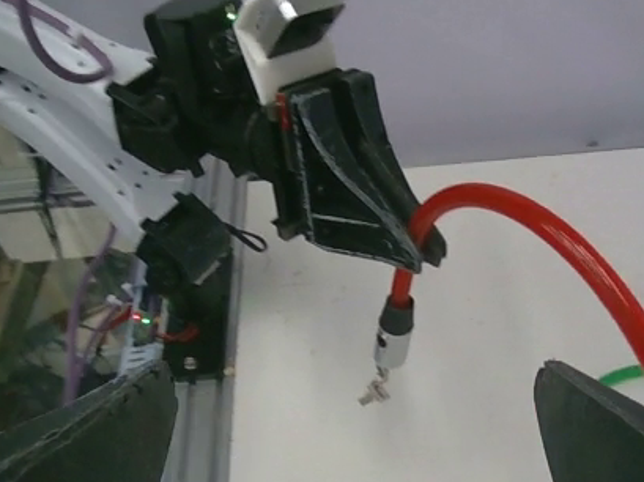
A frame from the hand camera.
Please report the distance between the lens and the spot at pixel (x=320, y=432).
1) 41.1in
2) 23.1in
2
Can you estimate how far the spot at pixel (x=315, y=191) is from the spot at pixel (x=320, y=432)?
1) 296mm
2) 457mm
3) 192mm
1
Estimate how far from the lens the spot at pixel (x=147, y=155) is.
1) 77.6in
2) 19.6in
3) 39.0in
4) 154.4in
2
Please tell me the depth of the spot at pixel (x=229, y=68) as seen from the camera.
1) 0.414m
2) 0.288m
1
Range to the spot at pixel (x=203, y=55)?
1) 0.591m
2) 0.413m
2
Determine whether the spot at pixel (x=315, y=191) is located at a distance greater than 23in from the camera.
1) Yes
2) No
2
